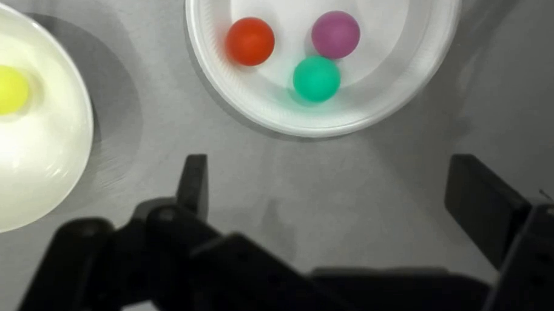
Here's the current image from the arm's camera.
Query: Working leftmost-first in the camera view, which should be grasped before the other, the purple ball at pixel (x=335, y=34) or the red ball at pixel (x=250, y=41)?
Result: the red ball
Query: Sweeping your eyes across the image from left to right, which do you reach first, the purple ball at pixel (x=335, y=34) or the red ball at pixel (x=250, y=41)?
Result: the red ball
